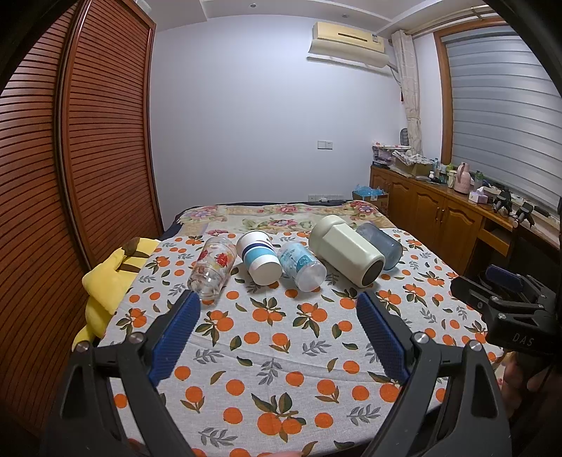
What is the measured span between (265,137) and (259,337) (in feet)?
6.891

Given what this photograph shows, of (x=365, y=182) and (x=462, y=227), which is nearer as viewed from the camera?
(x=462, y=227)

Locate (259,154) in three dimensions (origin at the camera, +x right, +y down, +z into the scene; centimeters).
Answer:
(-20.9, -80.7, 211.1)

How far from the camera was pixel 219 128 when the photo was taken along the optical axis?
193.7 cm

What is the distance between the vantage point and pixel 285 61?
5.571ft

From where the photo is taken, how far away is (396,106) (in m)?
1.997

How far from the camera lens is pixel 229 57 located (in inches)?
63.19

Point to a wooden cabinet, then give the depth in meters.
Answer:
[432, 207], 1.389 meters

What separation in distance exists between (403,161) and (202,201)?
2071mm

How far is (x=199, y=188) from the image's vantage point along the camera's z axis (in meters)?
2.170

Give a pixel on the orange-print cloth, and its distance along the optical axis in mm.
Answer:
(274, 338), 261 mm

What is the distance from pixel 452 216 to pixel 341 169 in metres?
1.370

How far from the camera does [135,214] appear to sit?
0.954 metres

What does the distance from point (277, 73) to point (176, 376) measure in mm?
2378

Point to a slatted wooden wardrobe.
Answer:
(88, 141)

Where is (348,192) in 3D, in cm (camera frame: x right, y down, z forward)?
(80.6, -47.7, 241.4)

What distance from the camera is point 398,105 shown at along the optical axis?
1.991 meters

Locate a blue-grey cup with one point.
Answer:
(381, 246)

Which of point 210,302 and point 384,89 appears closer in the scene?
point 210,302

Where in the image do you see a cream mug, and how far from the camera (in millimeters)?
(346, 255), 345 millimeters

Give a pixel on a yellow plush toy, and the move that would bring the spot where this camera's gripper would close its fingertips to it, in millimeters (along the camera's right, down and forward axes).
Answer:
[105,281], offset (-454, 91, 288)

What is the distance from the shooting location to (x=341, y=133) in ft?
6.900

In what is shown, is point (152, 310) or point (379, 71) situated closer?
point (152, 310)
